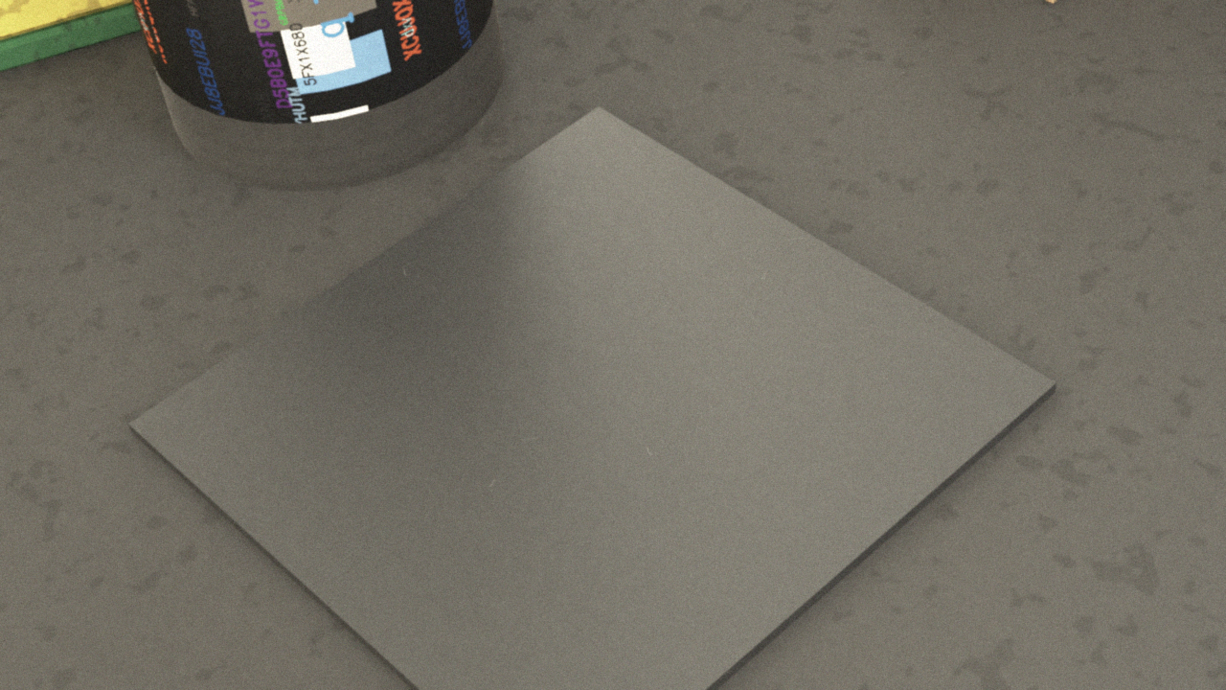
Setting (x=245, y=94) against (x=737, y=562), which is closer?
(x=737, y=562)

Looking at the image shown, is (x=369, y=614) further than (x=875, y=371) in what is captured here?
No

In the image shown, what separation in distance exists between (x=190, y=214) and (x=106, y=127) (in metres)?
0.031

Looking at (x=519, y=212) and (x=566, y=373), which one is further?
(x=519, y=212)

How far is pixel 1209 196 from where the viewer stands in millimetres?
314

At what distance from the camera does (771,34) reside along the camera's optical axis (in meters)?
0.354

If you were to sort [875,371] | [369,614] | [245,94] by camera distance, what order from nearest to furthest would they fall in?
[369,614], [875,371], [245,94]

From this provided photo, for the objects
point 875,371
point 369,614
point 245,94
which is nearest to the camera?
point 369,614

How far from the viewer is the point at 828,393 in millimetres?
290

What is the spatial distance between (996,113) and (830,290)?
52 mm

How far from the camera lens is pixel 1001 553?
0.883 feet

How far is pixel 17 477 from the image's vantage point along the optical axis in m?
0.297

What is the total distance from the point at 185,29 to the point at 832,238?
0.357 ft

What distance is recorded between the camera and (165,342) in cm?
31.4

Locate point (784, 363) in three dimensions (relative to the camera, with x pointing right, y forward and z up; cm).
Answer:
(2.6, 29.5, -0.3)

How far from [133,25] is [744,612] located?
179 millimetres

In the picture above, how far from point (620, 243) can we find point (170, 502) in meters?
0.081

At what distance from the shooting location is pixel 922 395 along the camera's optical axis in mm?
288

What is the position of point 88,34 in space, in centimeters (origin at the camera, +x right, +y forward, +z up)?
(-9.8, 36.9, 5.8)

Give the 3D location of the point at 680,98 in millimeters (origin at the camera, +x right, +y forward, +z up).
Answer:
(12, 344, 43)

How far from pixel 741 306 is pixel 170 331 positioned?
9.1 centimetres

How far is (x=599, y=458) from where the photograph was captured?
0.936 feet

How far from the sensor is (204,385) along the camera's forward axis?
303 mm
